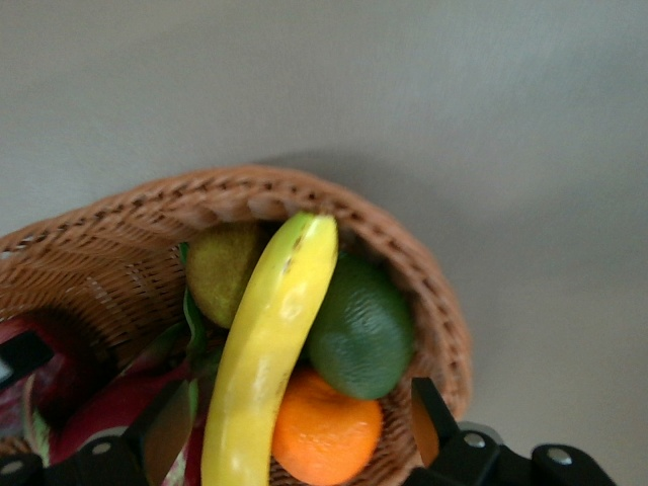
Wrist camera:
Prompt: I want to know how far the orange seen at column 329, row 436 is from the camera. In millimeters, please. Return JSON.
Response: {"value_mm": 229}

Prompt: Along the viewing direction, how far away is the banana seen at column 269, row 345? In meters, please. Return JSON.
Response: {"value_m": 0.196}

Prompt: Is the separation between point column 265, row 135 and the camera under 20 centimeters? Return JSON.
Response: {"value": false}

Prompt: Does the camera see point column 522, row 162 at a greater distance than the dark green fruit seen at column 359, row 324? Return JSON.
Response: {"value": true}

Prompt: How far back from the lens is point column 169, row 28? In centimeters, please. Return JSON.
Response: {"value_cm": 24.3}

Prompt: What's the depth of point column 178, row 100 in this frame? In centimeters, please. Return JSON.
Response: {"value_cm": 25.3}

